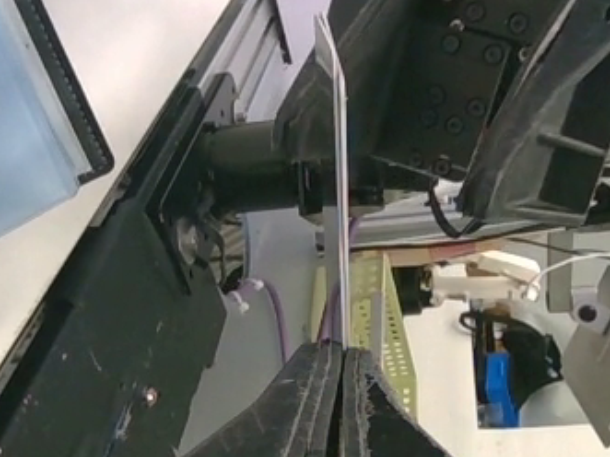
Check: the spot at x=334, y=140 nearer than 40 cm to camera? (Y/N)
Y
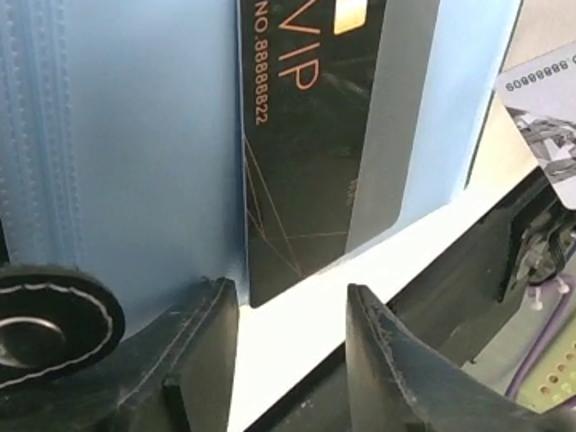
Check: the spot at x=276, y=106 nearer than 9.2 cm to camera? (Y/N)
N
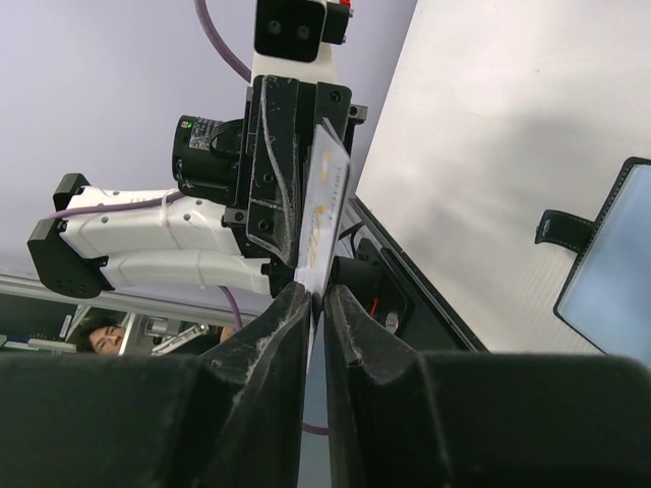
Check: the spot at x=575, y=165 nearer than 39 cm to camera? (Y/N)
Y
